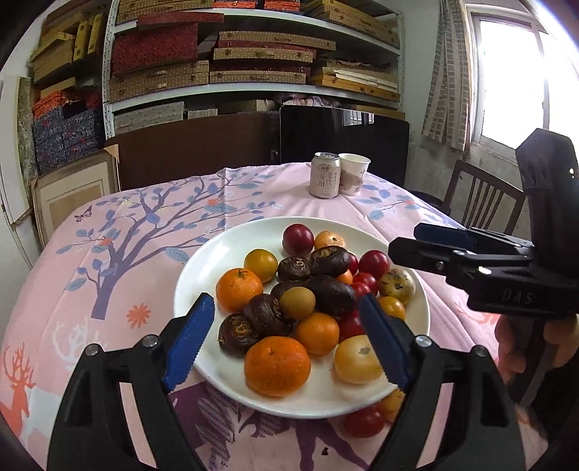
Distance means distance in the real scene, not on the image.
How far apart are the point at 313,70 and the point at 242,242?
1.371 metres

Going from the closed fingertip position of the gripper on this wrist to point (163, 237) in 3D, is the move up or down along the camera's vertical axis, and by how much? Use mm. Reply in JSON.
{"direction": "up", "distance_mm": 36}

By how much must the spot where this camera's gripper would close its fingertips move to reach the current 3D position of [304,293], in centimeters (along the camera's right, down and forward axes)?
(1.5, 0.8, 4.1)

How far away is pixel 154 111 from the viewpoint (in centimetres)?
86.0

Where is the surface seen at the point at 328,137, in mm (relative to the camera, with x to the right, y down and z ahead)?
(236, -567, 1144)

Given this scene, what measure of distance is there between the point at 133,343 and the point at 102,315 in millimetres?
68

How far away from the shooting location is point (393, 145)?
131.4cm

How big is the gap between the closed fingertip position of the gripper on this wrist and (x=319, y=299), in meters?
0.055

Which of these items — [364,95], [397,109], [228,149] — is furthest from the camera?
[397,109]

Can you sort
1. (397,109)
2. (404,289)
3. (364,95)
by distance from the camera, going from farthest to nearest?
1. (397,109)
2. (364,95)
3. (404,289)

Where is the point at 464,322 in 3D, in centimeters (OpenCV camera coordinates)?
(21.8, 10.2, 19.3)

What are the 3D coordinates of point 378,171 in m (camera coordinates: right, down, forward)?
(0.623, -0.452, 1.364)

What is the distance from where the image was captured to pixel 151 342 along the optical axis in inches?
2.69

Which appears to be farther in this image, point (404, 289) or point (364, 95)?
point (364, 95)

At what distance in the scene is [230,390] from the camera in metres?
0.120

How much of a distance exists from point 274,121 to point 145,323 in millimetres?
1160

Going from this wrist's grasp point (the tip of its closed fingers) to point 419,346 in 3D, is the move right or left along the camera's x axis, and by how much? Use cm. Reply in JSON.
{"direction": "right", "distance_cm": 5.2}

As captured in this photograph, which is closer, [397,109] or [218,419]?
[218,419]

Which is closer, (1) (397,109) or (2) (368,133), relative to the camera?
(2) (368,133)

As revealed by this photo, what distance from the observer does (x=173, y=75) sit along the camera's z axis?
2.499ft

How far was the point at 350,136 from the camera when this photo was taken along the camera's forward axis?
1.185 m

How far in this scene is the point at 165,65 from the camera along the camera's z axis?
707 mm

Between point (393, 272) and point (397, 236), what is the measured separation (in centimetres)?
16.1

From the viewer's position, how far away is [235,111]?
1.098 m

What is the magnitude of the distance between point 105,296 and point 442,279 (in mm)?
455

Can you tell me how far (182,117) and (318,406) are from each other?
1.255 m

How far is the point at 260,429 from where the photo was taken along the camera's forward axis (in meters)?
0.122
